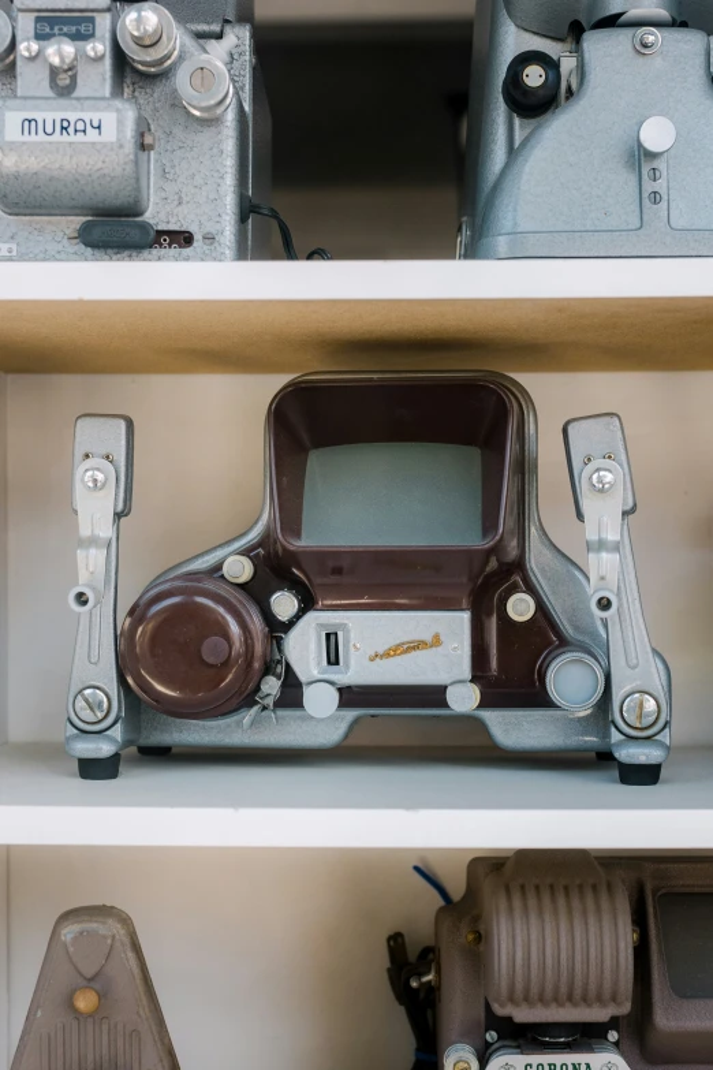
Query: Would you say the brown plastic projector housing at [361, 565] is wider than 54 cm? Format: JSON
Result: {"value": false}
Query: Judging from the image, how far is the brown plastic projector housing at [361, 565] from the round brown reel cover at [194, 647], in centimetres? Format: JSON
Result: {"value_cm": 8.8}
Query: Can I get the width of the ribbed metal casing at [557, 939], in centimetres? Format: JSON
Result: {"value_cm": 6.9}
